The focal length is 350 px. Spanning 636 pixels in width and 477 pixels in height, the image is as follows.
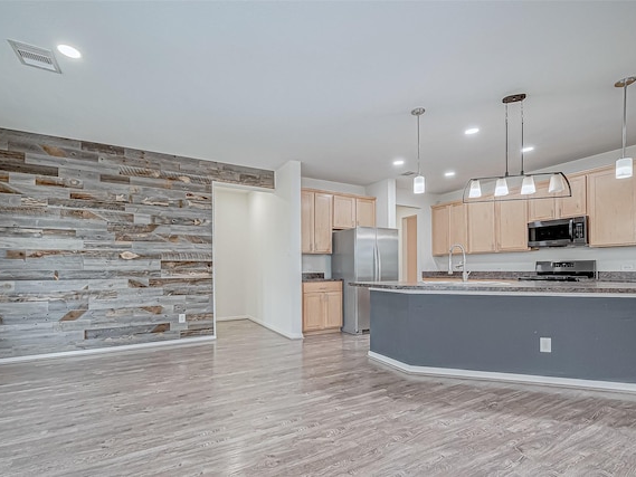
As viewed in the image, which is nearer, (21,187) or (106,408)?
(106,408)

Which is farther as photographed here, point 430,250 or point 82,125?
point 430,250

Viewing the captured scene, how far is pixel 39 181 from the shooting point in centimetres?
432

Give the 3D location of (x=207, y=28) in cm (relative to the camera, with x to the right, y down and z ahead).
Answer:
(-75, -143, 236)

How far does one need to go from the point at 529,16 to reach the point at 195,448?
346cm

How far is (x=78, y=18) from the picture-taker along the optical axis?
228 centimetres

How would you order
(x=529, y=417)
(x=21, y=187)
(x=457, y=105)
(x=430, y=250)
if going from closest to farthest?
(x=529, y=417) → (x=457, y=105) → (x=21, y=187) → (x=430, y=250)

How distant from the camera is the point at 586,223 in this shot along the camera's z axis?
4.81 m

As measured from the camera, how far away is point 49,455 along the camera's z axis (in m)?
2.13

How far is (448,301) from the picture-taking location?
3.46m

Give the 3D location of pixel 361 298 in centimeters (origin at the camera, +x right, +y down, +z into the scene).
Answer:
(73, 101, 574)

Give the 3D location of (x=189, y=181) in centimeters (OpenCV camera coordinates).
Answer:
(-193, -86, 523)

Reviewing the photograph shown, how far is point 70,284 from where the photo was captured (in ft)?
14.5

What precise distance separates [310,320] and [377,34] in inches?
169

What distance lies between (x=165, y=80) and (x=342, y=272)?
13.2 ft

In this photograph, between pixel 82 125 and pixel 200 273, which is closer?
pixel 82 125

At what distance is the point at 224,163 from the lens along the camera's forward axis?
549cm

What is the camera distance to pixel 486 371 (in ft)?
10.8

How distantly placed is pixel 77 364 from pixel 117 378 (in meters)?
0.90

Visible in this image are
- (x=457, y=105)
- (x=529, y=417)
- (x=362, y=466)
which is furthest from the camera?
(x=457, y=105)

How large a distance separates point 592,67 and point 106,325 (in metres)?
5.92

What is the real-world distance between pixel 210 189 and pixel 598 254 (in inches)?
231

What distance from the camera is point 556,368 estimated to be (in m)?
3.11
